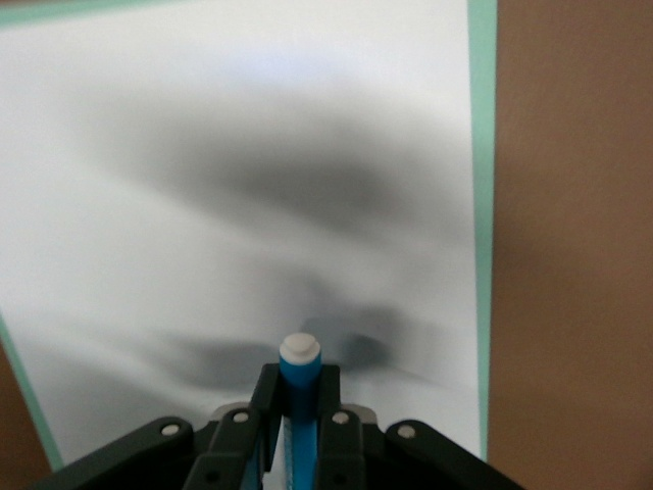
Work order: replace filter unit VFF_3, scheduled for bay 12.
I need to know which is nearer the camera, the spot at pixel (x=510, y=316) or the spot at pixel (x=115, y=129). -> The spot at pixel (x=115, y=129).
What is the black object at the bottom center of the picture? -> a robot gripper
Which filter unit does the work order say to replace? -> VFF_3
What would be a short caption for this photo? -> Gripper holding a blue marker over white paper
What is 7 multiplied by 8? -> 56
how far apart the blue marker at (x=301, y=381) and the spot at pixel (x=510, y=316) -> 98 millimetres.
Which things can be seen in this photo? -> A black gripper, a blue marker with a white end, a white sheet with green edges, and a brown surface are in view.
